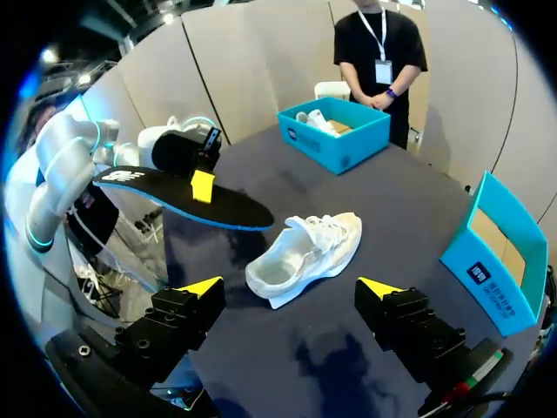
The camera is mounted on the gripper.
Say which is nearer to the lens: point [201, 286] or point [398, 198]. Reply in plain English.
Answer:
Depth-wise, of point [201, 286] and point [398, 198], the nearer is point [201, 286].
Q: distance between point [201, 286] and point [398, 198]? Reply in plain English.
Answer:
The distance separating point [201, 286] and point [398, 198] is roughly 54.5 cm.
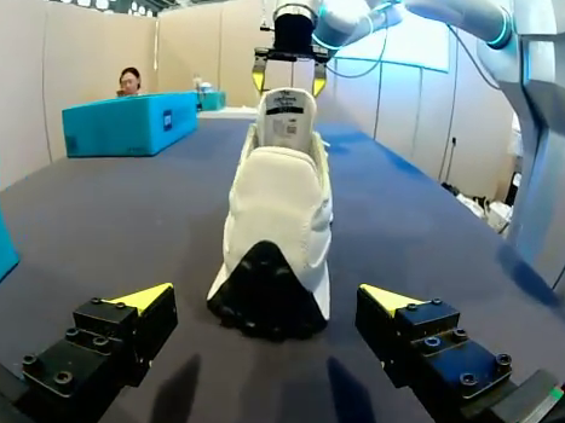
Say which is nearer to the lens: point [259, 9] or point [323, 86]. Reply in plain English.
Answer:
Depth-wise, of point [259, 9] and point [323, 86], the nearer is point [323, 86].
Q: distance between point [73, 63] and point [275, 59]? Reply in plain English.
Answer:
The distance separating point [73, 63] and point [275, 59] is roughly 230.9 cm.
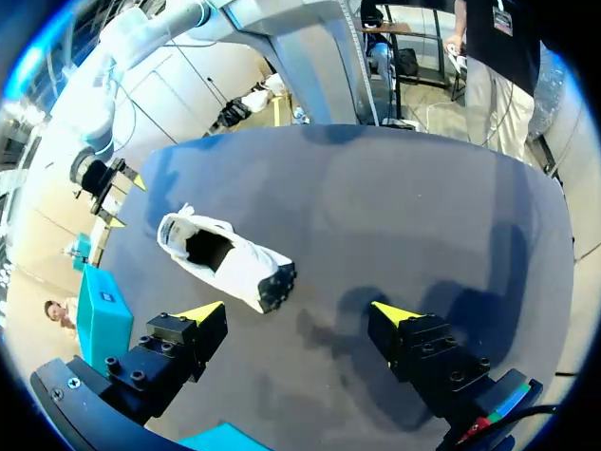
Say which is nearer to the lens: point [371, 387] or point [399, 216]. Reply in plain English.
Answer:
Depth-wise, of point [371, 387] and point [399, 216], the nearer is point [371, 387].
Q: distance between point [399, 216] and point [275, 383]? Reply in plain English.
Answer:
The distance separating point [399, 216] and point [275, 383] is roughly 30.8 cm.
